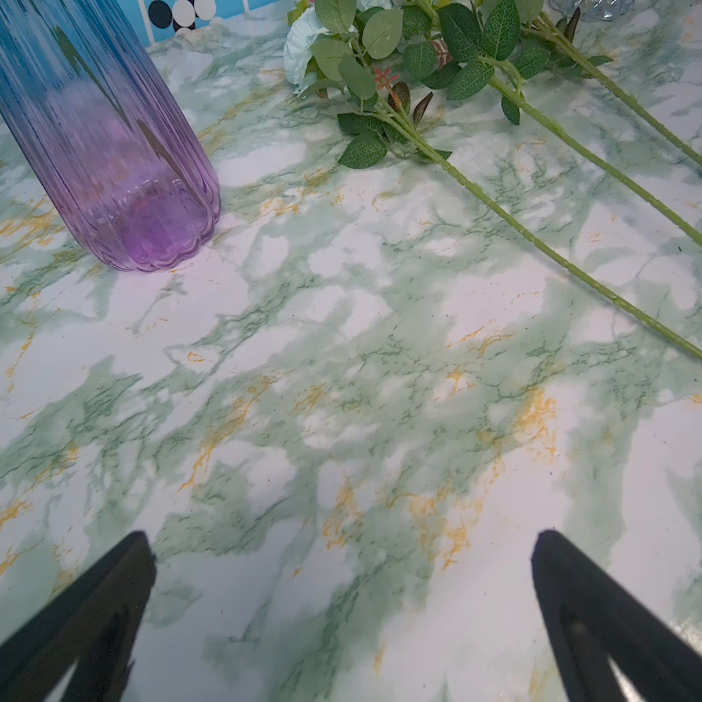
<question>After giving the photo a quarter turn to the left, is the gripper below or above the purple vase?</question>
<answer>above</answer>
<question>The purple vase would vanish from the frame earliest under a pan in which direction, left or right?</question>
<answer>right</answer>
